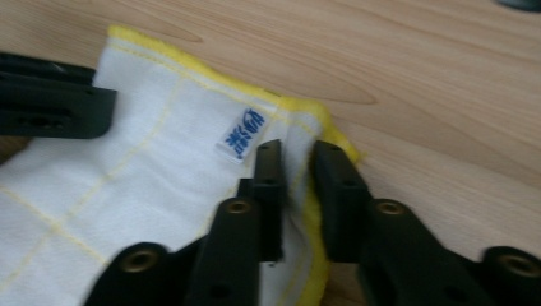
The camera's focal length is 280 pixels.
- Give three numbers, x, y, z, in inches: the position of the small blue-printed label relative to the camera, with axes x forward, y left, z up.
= (4.0, 0.5, 0.1)
